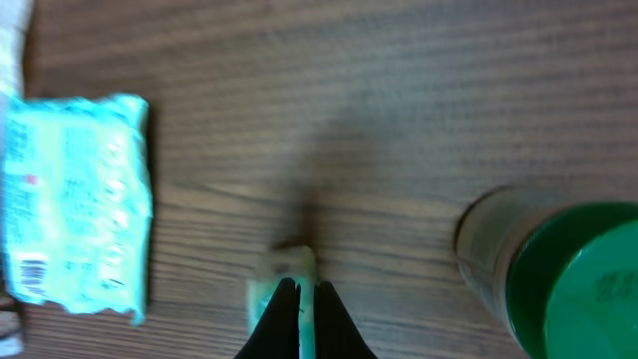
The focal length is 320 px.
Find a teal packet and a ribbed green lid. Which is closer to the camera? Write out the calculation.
Teal packet: at (76, 189), depth ≈ 17.1 cm
Ribbed green lid: at (572, 280), depth ≈ 9.2 cm
Compare the depths: 9.2 < 17.1
Answer: ribbed green lid
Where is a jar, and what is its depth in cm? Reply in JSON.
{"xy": [548, 243], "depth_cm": 10.1}
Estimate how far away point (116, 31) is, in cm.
18.9
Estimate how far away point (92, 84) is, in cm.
19.3
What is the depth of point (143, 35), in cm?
18.7
